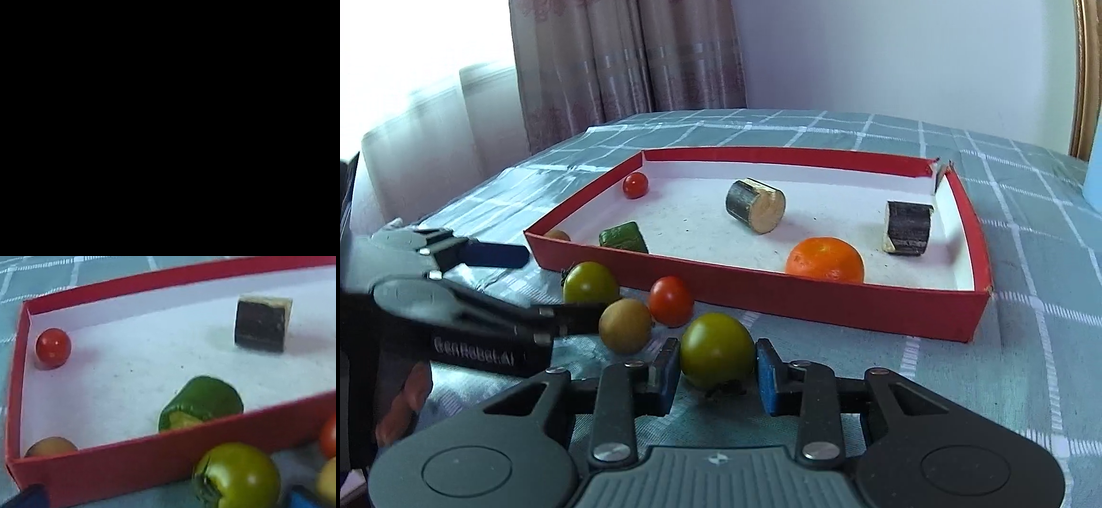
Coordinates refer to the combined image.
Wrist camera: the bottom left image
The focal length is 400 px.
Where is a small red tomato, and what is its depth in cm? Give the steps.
Position in the image: (53, 349)
Endpoints: (53, 328), (53, 369)
Apparent span = 369 - 328 = 41 px
Actual span ≈ 3.0 cm
Depth = focal length × actual span / apparent span = 400 × 3.0 / 41 = 29.3 cm
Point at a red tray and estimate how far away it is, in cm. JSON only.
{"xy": [125, 477], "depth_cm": 17.1}
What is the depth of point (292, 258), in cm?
34.9
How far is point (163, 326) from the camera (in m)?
0.311
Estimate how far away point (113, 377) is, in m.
0.260
